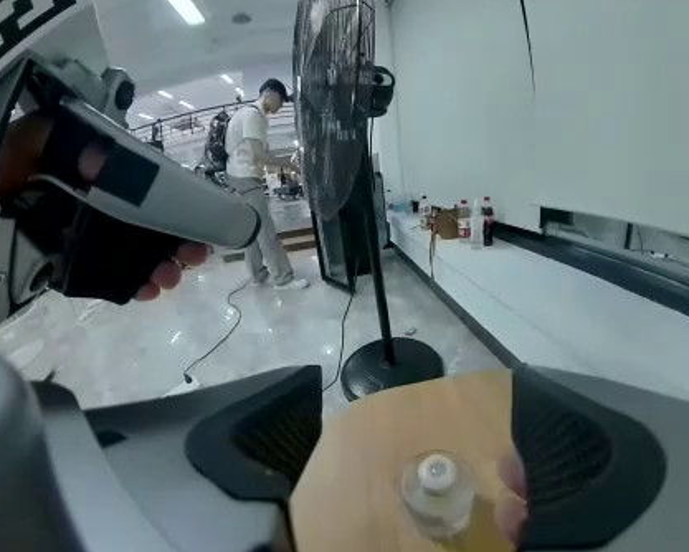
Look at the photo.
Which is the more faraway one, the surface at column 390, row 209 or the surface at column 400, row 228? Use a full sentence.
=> Out of the surface at column 390, row 209 and the surface at column 400, row 228, the one further from the camera is the surface at column 390, row 209.
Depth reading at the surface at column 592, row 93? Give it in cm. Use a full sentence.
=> The camera sees the surface at column 592, row 93 at a depth of 35.4 centimeters.
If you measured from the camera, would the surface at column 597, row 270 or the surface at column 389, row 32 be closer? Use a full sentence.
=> The surface at column 597, row 270 and the surface at column 389, row 32 differ in depth, and the closer of them is the surface at column 597, row 270.
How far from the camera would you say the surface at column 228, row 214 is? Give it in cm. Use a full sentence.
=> Relative to the camera, the surface at column 228, row 214 sits at a depth of 12.3 centimeters.
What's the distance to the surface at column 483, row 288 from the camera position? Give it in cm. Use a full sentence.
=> The distance between the camera and the surface at column 483, row 288 comes out to 90.8 centimeters.
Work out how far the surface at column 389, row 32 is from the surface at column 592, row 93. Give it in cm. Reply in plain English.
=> Straight-line distance, the surface at column 389, row 32 to the surface at column 592, row 93: 233.2 centimeters.
